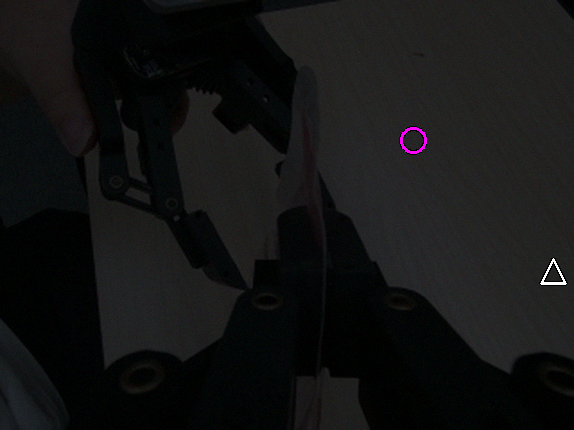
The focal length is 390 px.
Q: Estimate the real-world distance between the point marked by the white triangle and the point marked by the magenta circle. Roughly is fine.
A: 7 in
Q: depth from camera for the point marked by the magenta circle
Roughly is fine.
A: 16 in
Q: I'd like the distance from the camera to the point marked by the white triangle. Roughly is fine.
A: 14 in
